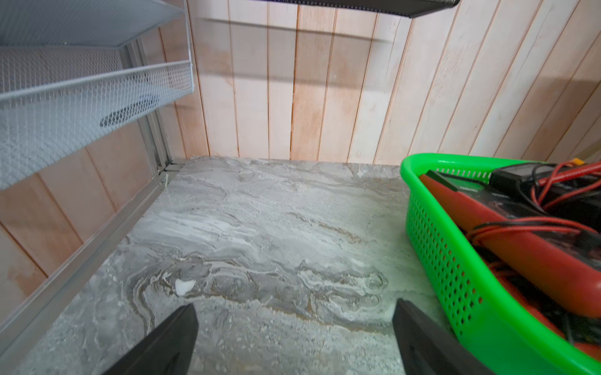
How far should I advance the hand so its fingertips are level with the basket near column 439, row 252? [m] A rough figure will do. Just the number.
0.10
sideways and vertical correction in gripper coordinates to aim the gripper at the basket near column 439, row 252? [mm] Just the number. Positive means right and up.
(+143, -57)
